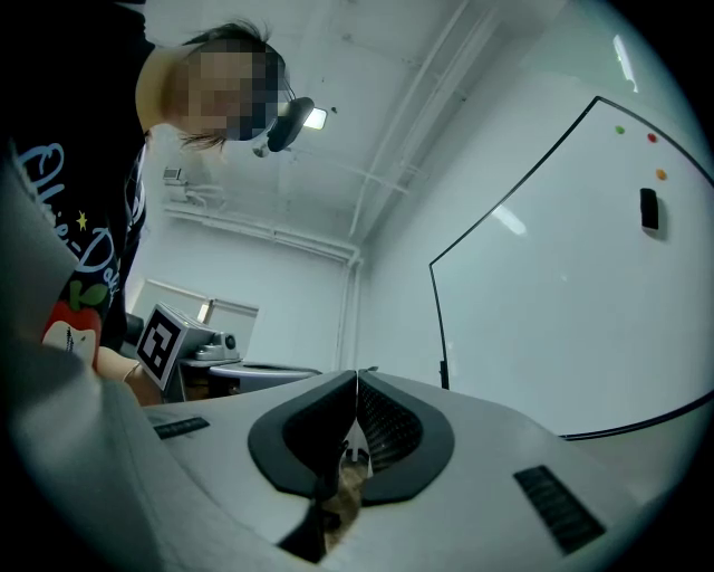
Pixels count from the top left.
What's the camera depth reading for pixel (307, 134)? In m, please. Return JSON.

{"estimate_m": 1.70}

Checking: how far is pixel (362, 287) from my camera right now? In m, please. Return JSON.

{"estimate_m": 2.58}

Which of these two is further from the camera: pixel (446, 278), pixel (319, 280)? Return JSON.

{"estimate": "pixel (319, 280)"}

